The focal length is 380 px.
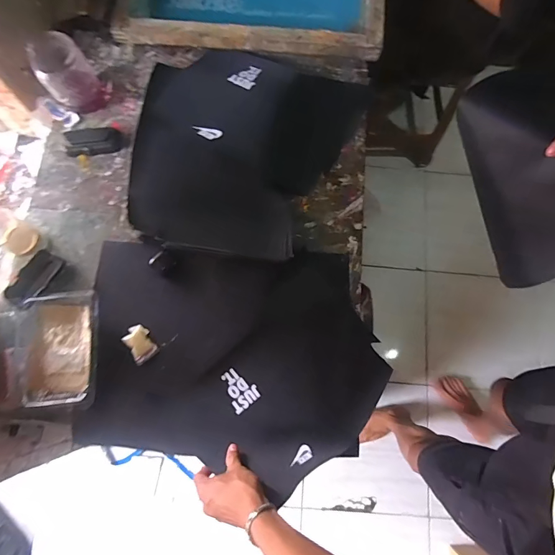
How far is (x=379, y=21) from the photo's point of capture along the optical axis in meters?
0.752

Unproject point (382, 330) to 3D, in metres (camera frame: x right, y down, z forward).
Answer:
(0.359, 0.181, 1.296)

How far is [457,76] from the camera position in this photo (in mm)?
1011

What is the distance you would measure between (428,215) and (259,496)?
3.669 feet

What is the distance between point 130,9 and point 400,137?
35.04 inches

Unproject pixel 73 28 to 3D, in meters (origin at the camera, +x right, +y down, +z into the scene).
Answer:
(-0.424, -0.516, 0.788)

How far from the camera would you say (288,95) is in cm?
76.8

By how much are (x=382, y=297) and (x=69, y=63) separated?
3.506 ft

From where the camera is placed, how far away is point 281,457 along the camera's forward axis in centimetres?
59.0

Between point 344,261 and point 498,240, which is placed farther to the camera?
point 344,261

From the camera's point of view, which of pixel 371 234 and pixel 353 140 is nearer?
pixel 353 140

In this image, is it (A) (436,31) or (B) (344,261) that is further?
(A) (436,31)

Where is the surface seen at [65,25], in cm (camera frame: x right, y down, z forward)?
(-43.8, -52.1, 78.7)

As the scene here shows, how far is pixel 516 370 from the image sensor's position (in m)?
1.254

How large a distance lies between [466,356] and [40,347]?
1.233 m

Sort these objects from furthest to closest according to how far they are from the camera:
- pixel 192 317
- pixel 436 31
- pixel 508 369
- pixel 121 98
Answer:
pixel 508 369
pixel 436 31
pixel 121 98
pixel 192 317

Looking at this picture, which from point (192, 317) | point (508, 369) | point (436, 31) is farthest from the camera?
point (508, 369)

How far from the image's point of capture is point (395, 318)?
1.306m

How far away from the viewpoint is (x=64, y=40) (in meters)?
0.676

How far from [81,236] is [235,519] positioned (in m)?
0.541

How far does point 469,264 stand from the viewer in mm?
1296

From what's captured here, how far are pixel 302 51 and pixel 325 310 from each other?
52.6 cm

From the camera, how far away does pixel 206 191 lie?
69.7 centimetres
